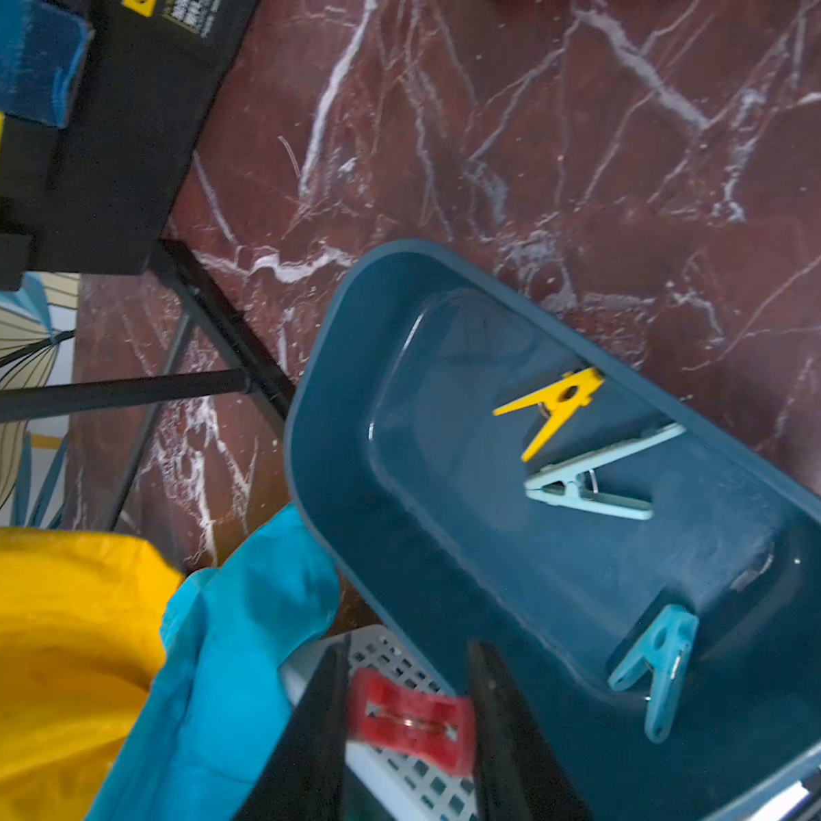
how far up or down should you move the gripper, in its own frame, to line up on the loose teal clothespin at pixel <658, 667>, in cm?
down 10.9 cm
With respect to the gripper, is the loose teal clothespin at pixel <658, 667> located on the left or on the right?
right
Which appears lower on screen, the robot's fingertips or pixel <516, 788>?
pixel <516, 788>
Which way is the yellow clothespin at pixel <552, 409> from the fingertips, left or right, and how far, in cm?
right 7.1 cm
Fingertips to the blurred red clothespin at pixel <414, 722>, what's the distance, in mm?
~20 mm
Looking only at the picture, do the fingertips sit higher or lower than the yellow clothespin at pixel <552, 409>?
lower
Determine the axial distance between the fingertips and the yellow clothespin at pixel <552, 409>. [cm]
~14.5 cm
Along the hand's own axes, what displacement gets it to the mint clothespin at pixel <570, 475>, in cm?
right 7.9 cm, then down 4.4 cm, then forward 12.8 cm
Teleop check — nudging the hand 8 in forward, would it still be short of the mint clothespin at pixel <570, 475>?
no
